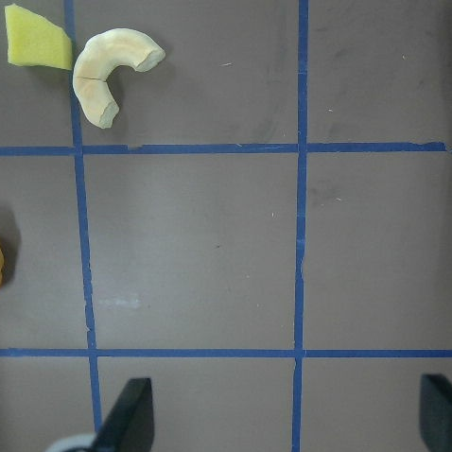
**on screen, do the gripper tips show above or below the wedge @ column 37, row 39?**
below

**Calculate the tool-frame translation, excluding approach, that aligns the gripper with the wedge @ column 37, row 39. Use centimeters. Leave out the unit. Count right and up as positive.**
-22.9, 21.7

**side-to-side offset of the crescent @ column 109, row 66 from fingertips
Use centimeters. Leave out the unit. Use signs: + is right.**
-16.0

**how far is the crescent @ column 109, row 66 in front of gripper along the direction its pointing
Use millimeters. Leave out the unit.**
306

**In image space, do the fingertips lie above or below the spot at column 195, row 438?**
above

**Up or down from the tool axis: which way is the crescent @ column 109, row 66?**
up

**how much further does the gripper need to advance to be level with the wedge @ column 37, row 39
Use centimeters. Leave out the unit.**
29.9

